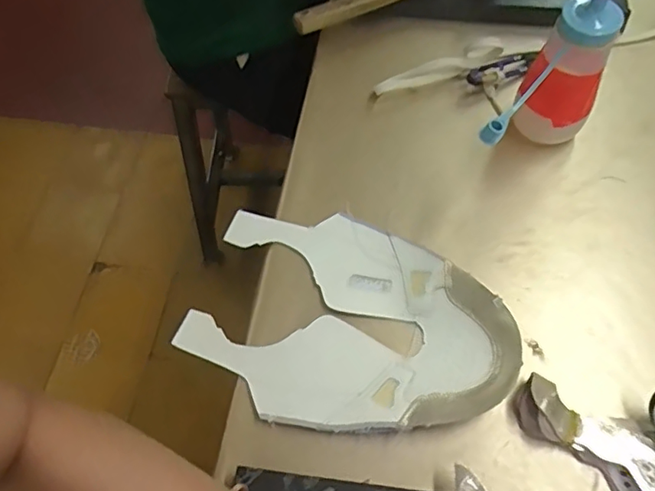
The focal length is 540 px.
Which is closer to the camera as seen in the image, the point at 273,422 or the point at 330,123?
the point at 273,422

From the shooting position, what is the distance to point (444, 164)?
51.4 centimetres

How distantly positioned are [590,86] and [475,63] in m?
0.131

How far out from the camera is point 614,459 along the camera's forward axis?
1.229 feet

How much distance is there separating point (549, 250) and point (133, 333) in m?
1.012

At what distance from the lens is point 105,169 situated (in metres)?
1.426

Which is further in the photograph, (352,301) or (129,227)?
(129,227)

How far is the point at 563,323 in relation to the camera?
0.430 metres

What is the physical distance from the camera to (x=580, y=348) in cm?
42.1

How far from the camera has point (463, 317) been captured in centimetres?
42.6

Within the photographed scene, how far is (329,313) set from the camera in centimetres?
44.0

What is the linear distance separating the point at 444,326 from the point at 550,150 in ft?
0.689

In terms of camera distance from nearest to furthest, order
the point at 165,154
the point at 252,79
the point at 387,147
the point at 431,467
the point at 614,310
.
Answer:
the point at 431,467
the point at 614,310
the point at 387,147
the point at 252,79
the point at 165,154

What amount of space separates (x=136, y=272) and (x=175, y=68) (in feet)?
2.039

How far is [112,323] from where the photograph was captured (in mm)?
1262

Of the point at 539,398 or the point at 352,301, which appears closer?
the point at 539,398

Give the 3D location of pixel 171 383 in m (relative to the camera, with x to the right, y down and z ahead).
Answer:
(-0.326, 0.289, 1.141)

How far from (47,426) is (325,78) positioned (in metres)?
0.398

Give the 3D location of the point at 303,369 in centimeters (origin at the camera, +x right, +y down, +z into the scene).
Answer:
(-1.8, 9.4, 41.6)

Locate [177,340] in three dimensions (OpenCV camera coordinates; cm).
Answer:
(-11.8, 7.5, 42.9)

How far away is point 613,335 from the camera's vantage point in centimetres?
42.4

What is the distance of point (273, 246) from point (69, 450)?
22.8cm

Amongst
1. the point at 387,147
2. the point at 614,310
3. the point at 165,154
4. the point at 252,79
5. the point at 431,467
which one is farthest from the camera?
the point at 165,154
